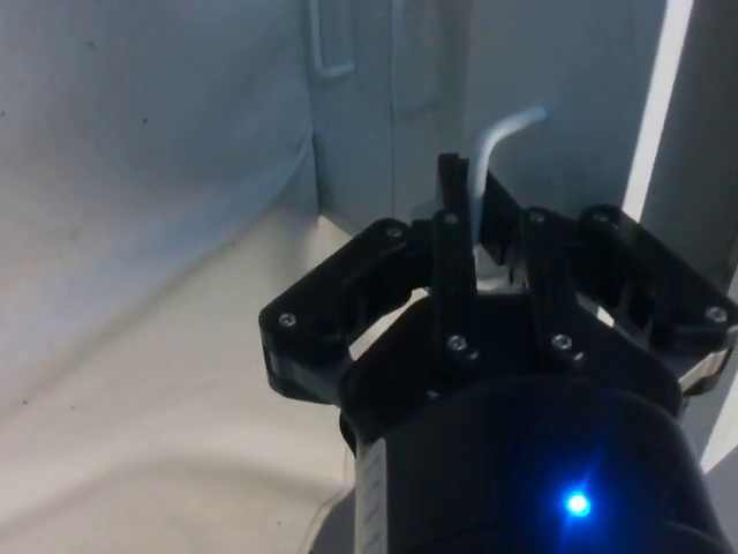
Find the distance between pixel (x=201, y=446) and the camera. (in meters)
I'd say 0.624 m.

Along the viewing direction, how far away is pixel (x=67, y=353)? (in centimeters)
Looks like 49.2 cm.

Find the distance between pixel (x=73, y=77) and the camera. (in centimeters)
40.8 cm.

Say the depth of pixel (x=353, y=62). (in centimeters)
About 44.9 cm from the camera.

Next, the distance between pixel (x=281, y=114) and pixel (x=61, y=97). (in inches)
That's roughly 5.9 in.

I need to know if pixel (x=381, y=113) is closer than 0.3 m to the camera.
No.

